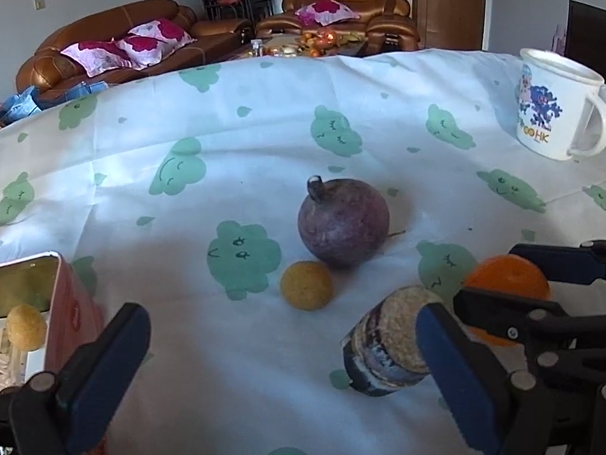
(1) Any idea how wide the small yellow fruit at (x=306, y=282) is?
A: 2.6 inches B: 1.0 inches C: 0.6 inches D: 1.6 inches
Solution: B
(2) So how far away from us is the purple fruit at (x=341, y=216) in this picture?
A: 1.3 inches B: 4.0 inches C: 2.3 inches D: 7.1 inches
Solution: D
(3) For the purple fruit at (x=341, y=216), is its width over 1 inch?
A: Yes B: No
Solution: A
